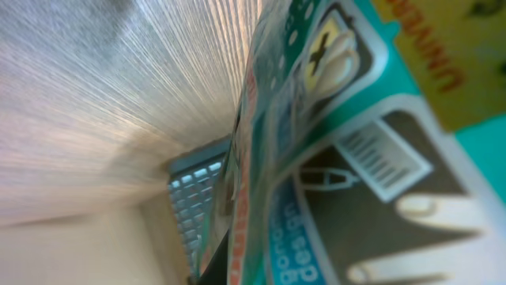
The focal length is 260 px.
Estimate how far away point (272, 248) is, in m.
0.06
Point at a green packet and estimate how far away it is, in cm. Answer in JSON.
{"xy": [366, 191], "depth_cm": 5.3}
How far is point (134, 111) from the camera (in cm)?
30.0
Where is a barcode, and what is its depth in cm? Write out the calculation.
Position in the image: (389, 163)
Edges: (360, 129), (409, 186)
Apparent size = sqrt((409 - 360)^2 + (186 - 129)^2) = 75 px
Physical size: about 1.6 cm
Distance from the camera = focal length * physical size / apparent size = 260 * 1.6 / 75 = 5.5 cm
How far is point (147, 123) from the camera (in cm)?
34.8
